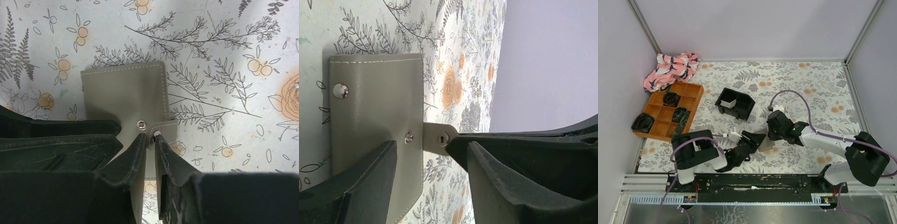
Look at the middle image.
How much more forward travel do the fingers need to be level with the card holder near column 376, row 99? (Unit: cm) About 0.8cm, forward only.
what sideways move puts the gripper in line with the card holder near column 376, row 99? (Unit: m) That's 0.027m to the left.
